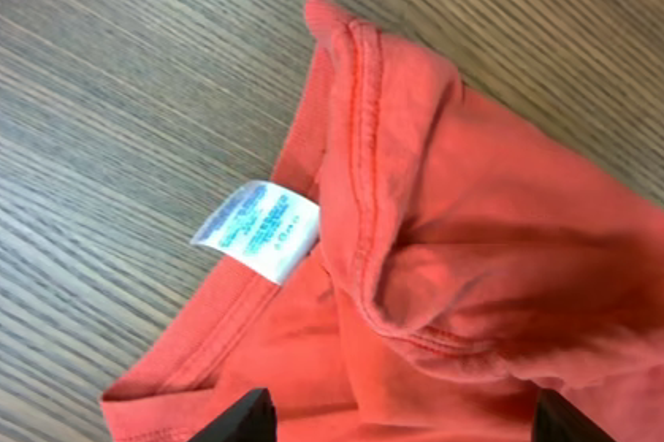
**Question:** left or right of the gripper, the red cloth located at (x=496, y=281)? Return JSON.
**Answer:** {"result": "right"}

**Question:** If the hand keeps moving straight where it points, how far until the fingertips are level with the red cloth (cm)? Return JSON.
**Answer:** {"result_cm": 8.5}

